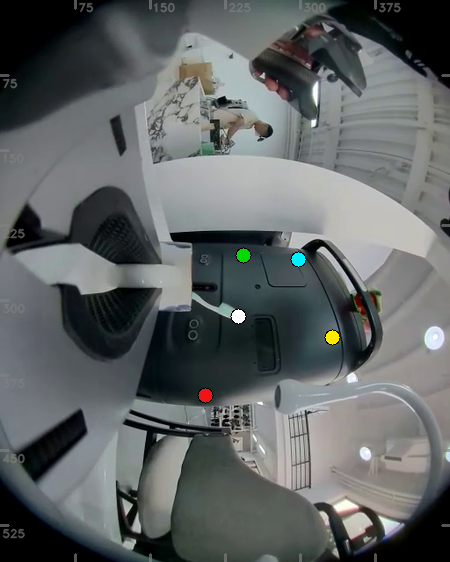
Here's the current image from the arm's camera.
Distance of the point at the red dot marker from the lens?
23.6 cm
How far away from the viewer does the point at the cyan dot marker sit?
44.4 cm
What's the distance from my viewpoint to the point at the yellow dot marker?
27.1 cm
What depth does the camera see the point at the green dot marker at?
44.9 cm
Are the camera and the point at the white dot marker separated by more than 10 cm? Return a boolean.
True
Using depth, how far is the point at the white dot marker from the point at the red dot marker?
19.7 cm
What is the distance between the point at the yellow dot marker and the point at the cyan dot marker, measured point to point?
28.2 cm
